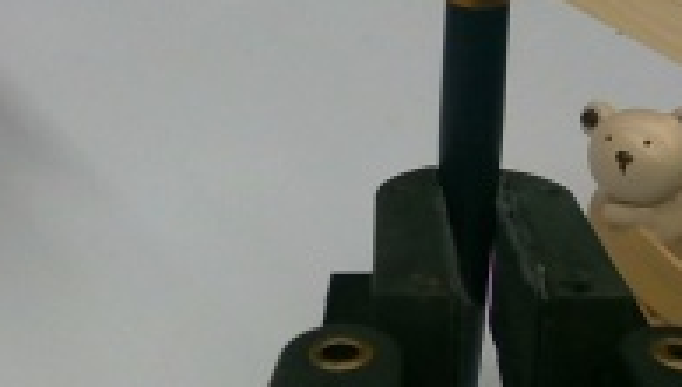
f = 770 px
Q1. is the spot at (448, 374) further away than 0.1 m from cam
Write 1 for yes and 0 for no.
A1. 0

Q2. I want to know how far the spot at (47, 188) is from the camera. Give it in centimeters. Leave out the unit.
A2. 31.1

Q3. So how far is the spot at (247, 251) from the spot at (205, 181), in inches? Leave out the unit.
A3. 1.6

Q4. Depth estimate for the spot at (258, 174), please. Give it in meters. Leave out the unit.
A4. 0.318

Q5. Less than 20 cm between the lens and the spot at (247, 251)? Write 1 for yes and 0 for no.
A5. 0

